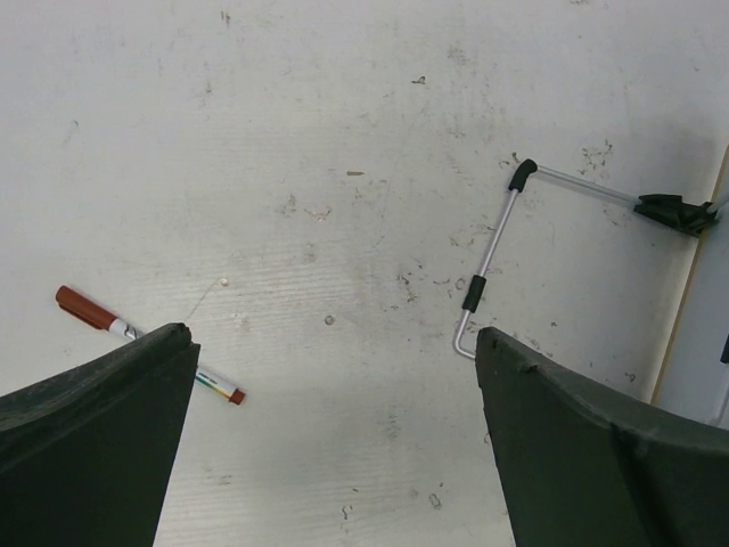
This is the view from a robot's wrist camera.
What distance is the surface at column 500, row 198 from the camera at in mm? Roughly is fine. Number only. 379
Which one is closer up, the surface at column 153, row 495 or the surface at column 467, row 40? surface at column 153, row 495
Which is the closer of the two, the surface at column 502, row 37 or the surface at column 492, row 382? surface at column 492, row 382
